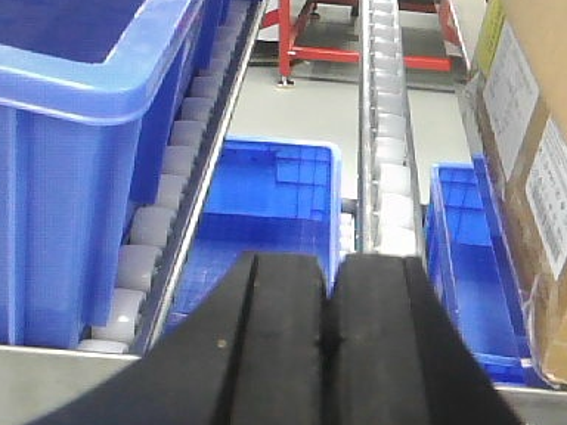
| camera range to pixel (93, 33) | 0.622 m |
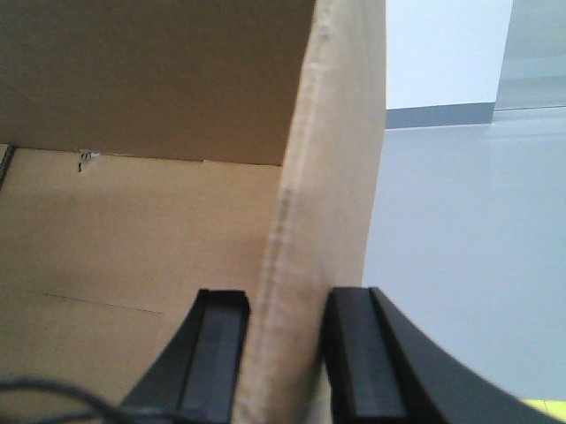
| camera range to pixel (317, 143) | 0.094 m |
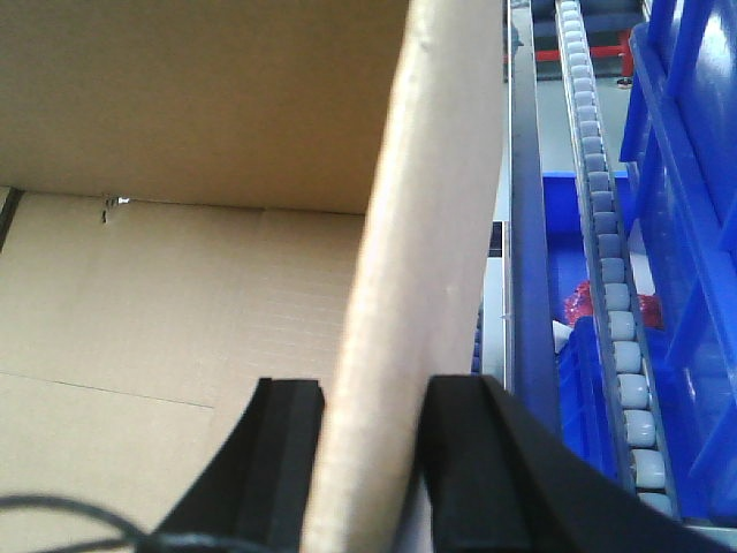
| camera range to pixel (63, 144) | 0.330 m |
